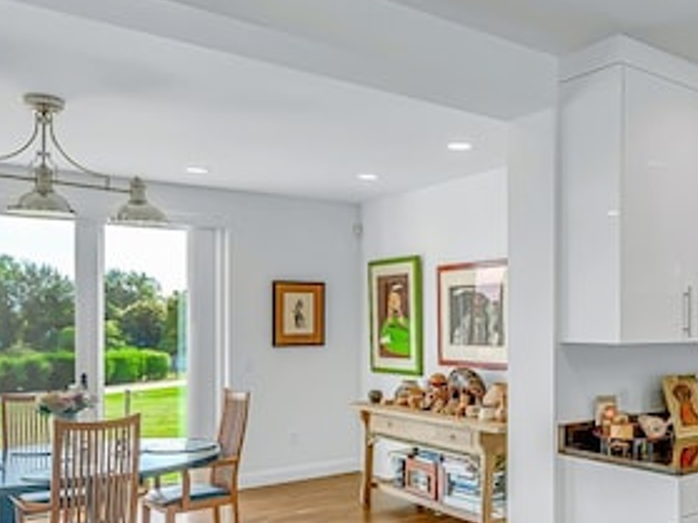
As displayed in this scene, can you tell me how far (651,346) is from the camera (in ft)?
10.9

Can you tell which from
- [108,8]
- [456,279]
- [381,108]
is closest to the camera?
[108,8]

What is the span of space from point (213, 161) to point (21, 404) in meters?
2.05

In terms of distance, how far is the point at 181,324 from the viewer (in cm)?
694

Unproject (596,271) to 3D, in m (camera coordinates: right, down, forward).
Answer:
(1.03, 0.04, 2.93)

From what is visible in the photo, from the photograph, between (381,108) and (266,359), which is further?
(266,359)

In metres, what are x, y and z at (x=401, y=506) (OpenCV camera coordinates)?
(0.44, 2.01, 5.94)

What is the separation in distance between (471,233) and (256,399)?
2553mm

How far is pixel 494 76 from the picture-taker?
304 centimetres

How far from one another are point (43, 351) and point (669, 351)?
4.83 metres

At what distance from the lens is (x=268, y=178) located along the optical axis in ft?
21.1

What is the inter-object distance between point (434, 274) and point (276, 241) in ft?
5.33

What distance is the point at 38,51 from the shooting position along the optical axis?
3.63 meters

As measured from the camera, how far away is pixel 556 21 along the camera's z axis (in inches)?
110

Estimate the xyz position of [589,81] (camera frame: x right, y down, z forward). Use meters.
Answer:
(1.01, -0.76, 3.03)

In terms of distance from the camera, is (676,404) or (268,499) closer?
(676,404)

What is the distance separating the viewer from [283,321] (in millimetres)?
7192

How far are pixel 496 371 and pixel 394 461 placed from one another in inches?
46.9

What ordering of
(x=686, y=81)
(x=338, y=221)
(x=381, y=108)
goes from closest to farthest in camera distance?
(x=686, y=81) → (x=381, y=108) → (x=338, y=221)

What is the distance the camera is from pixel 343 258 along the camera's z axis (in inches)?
297

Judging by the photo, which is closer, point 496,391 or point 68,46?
point 68,46

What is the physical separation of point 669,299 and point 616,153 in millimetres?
664

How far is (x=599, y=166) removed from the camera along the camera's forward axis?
2.95 metres
